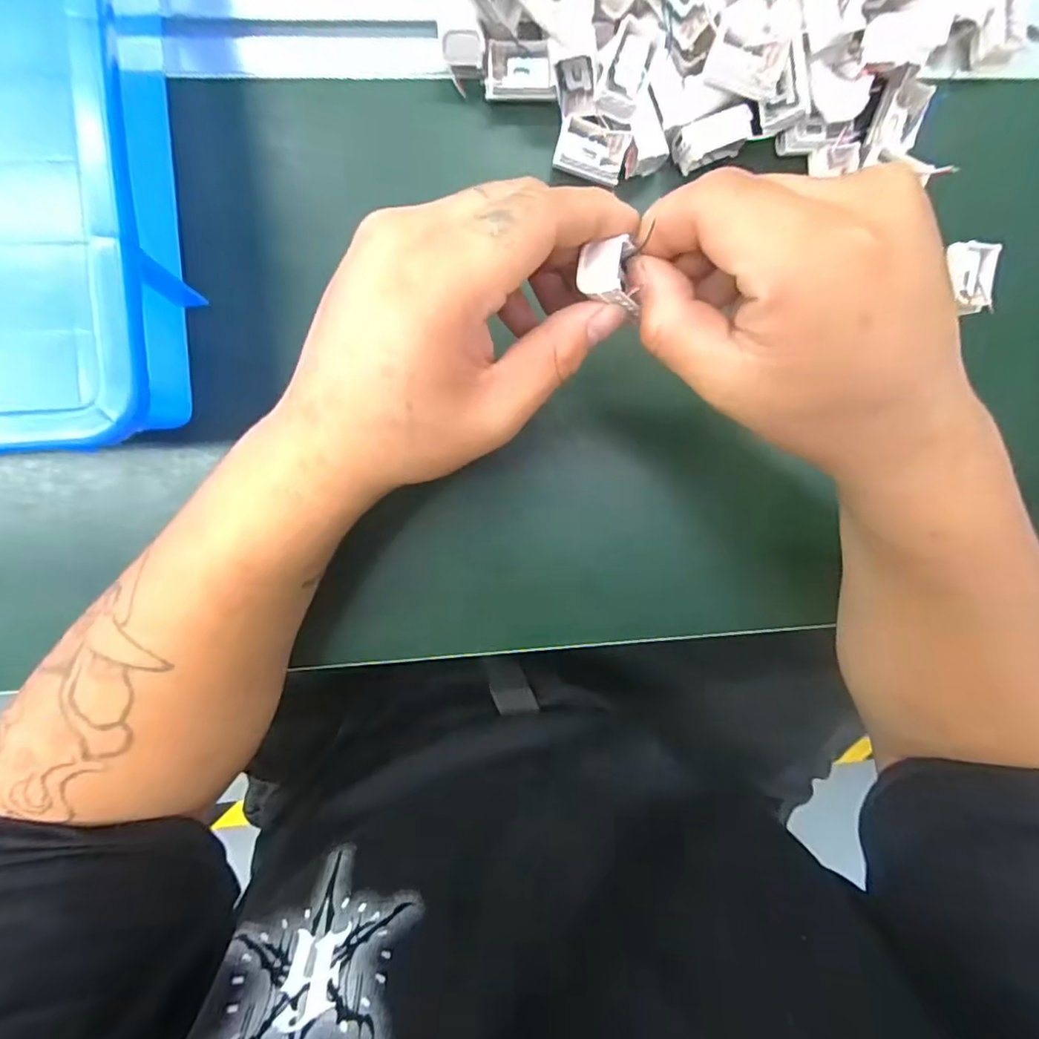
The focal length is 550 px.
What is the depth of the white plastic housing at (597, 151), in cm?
27.4
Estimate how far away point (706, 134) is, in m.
0.27
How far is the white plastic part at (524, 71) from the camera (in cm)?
26.7
